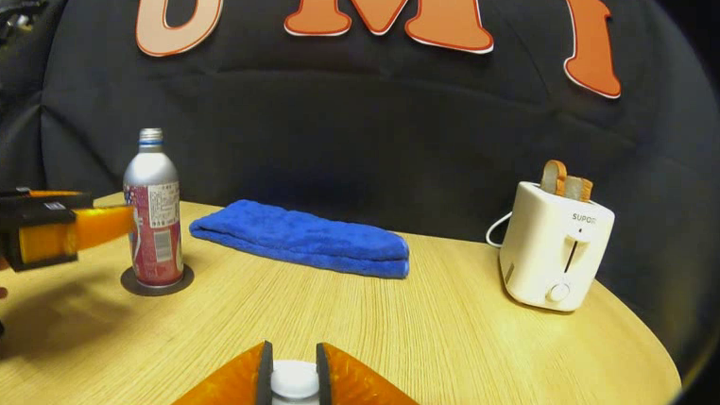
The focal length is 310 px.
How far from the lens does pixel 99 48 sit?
0.41 m

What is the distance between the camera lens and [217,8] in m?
0.44

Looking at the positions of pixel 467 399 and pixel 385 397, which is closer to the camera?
pixel 385 397

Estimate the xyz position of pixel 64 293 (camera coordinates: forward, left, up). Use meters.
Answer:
(0.204, 0.332, -0.118)

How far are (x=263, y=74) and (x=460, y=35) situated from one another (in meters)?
0.37

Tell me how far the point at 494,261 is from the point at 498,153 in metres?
0.23

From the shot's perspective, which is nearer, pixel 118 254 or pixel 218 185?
pixel 118 254

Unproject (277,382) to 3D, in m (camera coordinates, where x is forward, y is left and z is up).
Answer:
(0.104, 0.031, -0.088)

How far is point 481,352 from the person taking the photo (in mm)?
262

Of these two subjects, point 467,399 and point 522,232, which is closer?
point 467,399

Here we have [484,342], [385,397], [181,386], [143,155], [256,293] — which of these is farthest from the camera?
[256,293]

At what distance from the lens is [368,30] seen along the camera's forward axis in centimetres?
46.0

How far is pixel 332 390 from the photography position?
99 millimetres

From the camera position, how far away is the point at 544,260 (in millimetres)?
339

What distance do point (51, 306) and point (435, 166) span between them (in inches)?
24.64

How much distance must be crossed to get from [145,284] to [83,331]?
0.360 feet

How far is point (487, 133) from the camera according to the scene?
1.646ft

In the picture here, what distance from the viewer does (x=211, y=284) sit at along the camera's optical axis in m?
0.32

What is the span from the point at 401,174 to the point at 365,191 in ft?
0.26

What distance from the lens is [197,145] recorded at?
536 mm

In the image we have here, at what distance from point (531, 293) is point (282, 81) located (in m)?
0.56

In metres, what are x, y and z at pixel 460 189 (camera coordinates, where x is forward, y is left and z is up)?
(0.554, -0.194, 0.030)

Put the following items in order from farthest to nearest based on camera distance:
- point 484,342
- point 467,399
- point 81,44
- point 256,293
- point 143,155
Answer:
point 81,44, point 256,293, point 484,342, point 143,155, point 467,399
